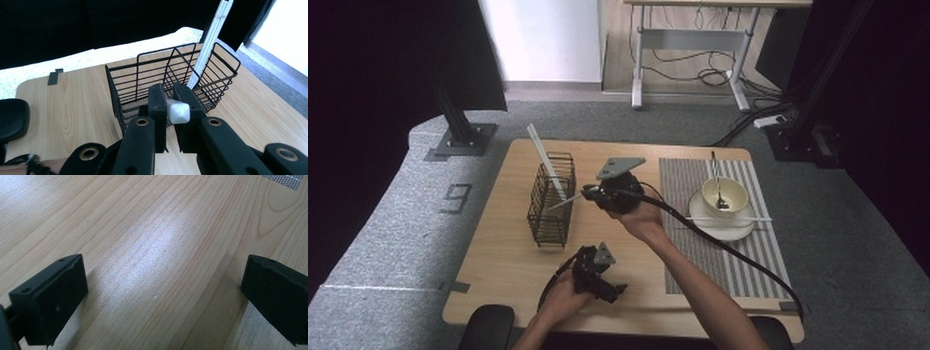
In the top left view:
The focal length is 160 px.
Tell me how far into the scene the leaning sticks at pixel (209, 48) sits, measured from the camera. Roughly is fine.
11 in
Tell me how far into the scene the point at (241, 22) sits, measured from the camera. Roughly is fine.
48 in
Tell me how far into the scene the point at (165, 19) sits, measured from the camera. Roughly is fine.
56 in
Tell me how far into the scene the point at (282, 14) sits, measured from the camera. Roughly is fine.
55 in
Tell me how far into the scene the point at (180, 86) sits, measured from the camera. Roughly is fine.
4 in
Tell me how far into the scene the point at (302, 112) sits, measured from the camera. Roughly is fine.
46 in
